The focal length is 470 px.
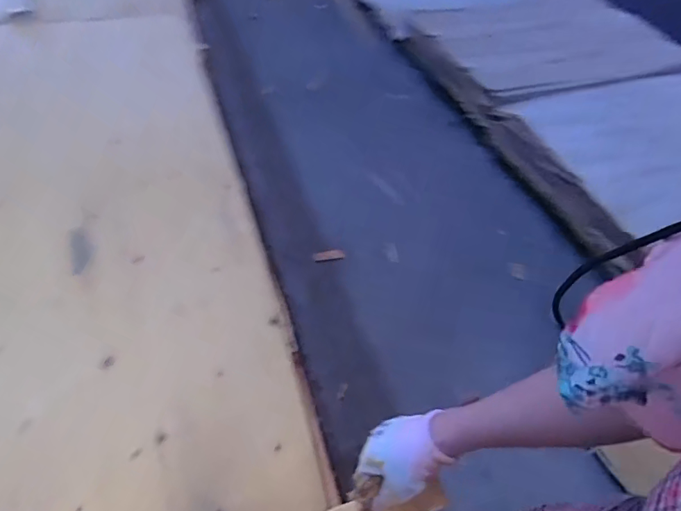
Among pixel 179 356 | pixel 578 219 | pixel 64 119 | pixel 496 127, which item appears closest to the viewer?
pixel 179 356

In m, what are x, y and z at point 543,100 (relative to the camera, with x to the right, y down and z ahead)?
(0.912, -0.696, 2.124)

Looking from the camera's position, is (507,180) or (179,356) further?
(507,180)

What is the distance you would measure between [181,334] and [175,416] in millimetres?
115

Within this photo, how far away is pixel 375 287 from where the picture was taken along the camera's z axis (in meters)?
2.163

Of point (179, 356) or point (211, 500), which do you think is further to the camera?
point (179, 356)

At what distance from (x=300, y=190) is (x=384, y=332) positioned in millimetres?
778

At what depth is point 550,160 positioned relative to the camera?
191.9 cm

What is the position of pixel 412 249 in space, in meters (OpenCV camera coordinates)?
(0.318, -0.026, 2.095)

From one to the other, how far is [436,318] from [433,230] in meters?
0.435

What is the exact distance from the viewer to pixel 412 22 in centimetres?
266.2

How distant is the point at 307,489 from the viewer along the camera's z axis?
0.578 metres

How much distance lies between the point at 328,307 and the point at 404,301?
0.356m

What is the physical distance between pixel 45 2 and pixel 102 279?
3.031 ft

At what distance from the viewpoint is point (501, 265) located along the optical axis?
198.9cm

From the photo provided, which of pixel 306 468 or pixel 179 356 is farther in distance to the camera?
pixel 179 356

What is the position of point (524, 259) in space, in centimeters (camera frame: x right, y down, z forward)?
(74.2, 1.6, 190.8)

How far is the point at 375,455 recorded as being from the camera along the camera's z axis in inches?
20.62

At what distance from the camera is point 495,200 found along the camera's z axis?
1946 mm

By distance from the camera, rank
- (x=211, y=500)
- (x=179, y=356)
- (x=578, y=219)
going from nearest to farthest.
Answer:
1. (x=211, y=500)
2. (x=179, y=356)
3. (x=578, y=219)

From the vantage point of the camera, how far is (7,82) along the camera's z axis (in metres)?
1.251

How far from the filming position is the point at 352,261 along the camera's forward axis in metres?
2.087

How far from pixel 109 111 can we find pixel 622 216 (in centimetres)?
178.7
